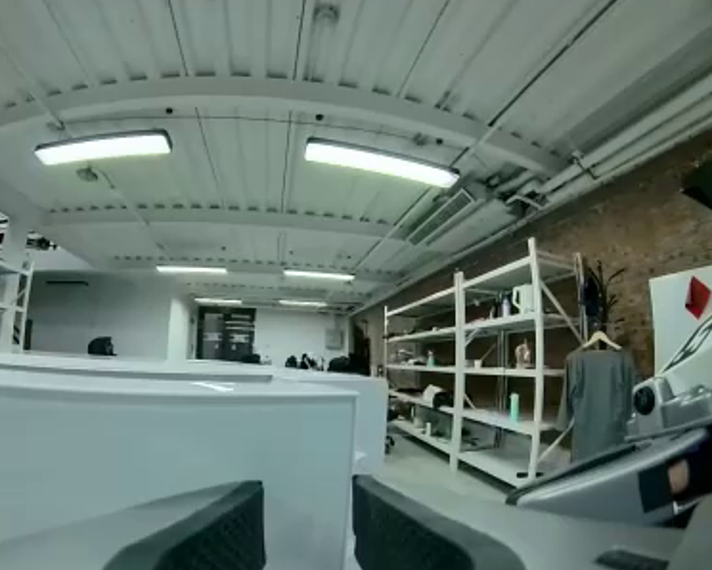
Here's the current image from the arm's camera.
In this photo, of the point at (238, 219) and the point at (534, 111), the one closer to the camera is the point at (534, 111).
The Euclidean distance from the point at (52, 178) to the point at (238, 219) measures 2.28m.
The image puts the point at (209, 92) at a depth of 1.64m.
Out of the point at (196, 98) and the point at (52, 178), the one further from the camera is the point at (52, 178).
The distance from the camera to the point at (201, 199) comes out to 3.21m.
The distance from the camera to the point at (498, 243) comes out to 3.54m.
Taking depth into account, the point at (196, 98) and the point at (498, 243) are 3.42m apart.
